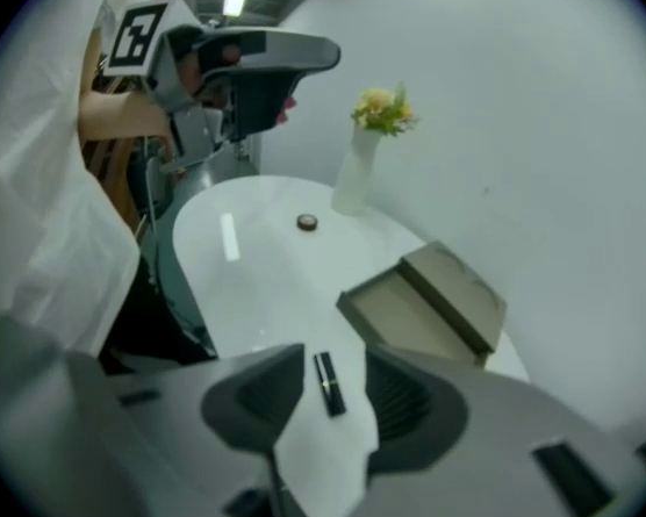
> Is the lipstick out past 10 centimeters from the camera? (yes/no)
yes
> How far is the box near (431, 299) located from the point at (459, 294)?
Roughly 5.4 centimeters in a straight line.
